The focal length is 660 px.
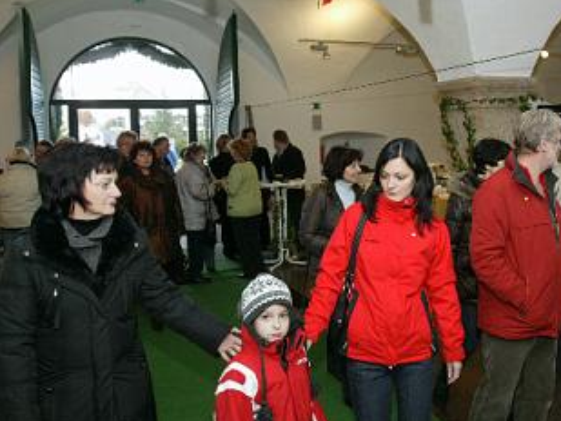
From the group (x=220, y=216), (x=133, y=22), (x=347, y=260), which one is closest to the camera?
(x=347, y=260)

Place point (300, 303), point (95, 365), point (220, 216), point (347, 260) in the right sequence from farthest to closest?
1. point (220, 216)
2. point (300, 303)
3. point (347, 260)
4. point (95, 365)

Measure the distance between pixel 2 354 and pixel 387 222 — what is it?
139cm

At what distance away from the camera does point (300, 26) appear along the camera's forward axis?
11730 mm

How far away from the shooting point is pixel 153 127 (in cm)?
1456

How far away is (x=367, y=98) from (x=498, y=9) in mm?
8452

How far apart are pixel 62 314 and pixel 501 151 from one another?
9.02 ft

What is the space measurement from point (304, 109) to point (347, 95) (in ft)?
3.50

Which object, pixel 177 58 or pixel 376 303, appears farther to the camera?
pixel 177 58

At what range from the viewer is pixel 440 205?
6.88 metres

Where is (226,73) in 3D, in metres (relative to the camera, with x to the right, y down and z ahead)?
(-0.82, -2.19, 10.72)

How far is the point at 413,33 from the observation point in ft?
23.9

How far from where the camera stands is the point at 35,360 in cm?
228

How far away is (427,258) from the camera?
8.72ft

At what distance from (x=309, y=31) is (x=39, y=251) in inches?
407

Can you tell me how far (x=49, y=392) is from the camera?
2.29m

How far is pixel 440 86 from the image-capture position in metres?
7.40

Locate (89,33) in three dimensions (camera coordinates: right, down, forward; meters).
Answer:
(-3.66, -3.51, 13.66)

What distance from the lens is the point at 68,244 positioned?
7.55 ft

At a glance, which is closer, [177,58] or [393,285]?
[393,285]

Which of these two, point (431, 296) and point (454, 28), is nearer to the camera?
point (431, 296)

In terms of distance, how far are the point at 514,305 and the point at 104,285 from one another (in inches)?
64.8

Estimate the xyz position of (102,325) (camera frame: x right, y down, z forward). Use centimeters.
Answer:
(-55, 36, 228)
